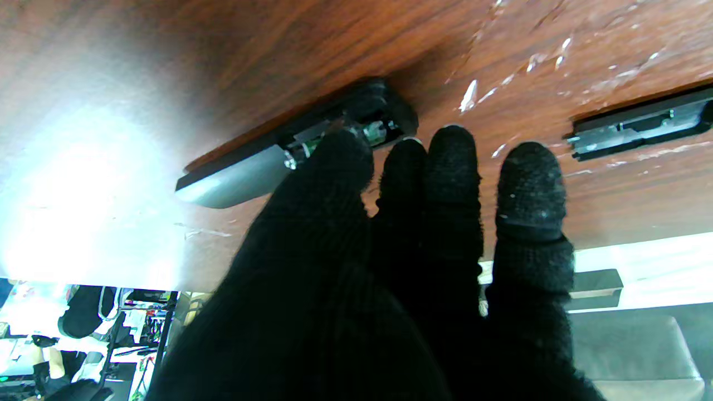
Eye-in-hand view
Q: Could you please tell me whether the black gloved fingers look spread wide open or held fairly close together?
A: Fairly close together
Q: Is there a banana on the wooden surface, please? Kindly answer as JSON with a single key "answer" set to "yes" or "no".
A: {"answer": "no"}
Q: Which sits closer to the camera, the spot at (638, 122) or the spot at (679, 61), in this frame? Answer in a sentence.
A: The nearer to the camera, of the spot at (638, 122) and the spot at (679, 61), is the spot at (679, 61).
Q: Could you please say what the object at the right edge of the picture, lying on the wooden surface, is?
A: It is a narrow, dark plastic casing or shell, lying on the wooden surface.
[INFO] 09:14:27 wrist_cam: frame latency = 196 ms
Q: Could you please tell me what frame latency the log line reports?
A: The log line reports a frame latency of 196 ms.
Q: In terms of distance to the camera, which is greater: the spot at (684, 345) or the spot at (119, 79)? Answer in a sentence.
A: Between the spot at (684, 345) and the spot at (119, 79), the more distant from the lens is the spot at (684, 345).
